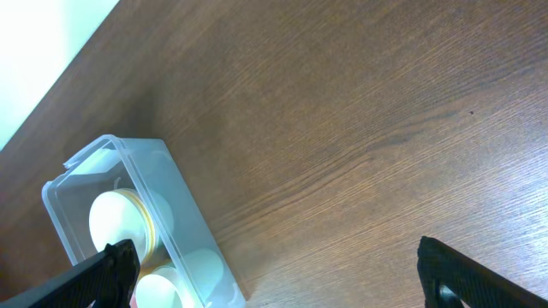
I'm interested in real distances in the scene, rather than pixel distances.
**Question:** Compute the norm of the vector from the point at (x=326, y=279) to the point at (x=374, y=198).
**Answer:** It comes to 5.1 inches.

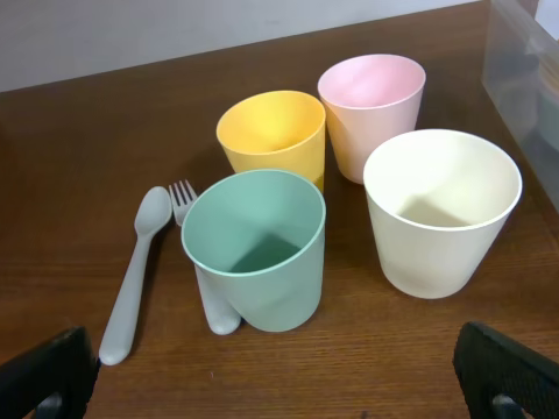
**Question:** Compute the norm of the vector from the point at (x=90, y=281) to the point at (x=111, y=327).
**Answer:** It comes to 2.4 inches.

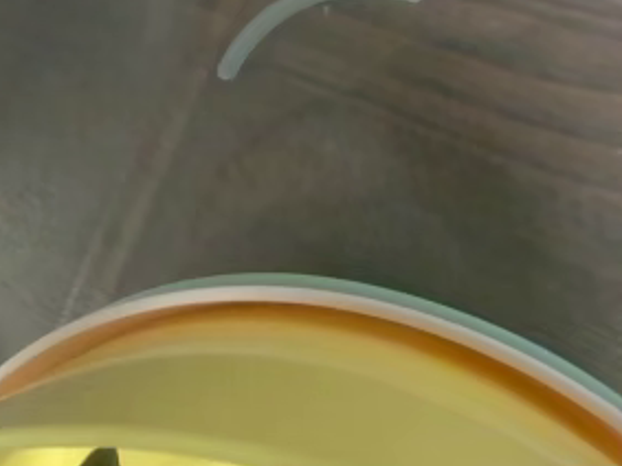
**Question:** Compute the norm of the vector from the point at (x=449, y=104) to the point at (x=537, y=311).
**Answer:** It comes to 1.6 inches.

